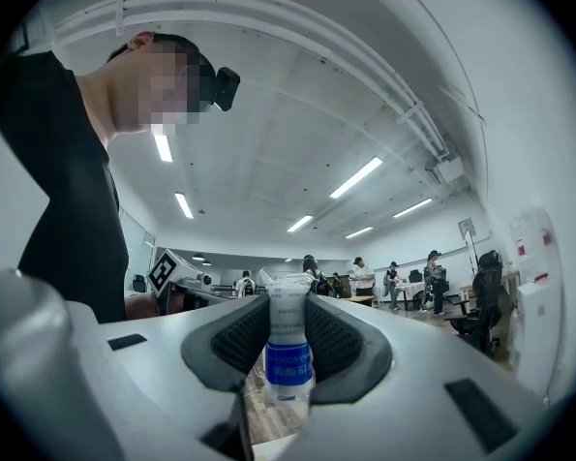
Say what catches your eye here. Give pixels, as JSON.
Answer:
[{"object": "bottle", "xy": [288, 350]}]

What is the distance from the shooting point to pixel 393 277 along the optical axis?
13.442ft

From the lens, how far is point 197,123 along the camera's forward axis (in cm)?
208.6

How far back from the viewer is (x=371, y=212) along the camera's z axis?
16.166 feet

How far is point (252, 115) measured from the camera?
7.005 feet

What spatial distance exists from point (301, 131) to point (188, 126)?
7.245ft

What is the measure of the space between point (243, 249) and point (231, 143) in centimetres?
354.6

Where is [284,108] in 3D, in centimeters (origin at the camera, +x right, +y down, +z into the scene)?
(-6.3, -207.5, 204.9)

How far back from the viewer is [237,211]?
503.3cm

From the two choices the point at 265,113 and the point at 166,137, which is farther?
the point at 265,113

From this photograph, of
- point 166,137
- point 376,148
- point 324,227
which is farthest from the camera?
point 324,227

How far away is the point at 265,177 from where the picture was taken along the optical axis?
142.68 inches

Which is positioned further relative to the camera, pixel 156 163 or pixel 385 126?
pixel 156 163

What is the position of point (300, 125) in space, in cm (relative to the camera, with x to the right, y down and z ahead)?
(23.7, -194.1, 233.4)

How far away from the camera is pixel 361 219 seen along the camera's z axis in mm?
5412

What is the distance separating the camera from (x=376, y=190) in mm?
3741

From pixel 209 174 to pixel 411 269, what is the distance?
722.0cm

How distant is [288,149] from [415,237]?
5160 mm
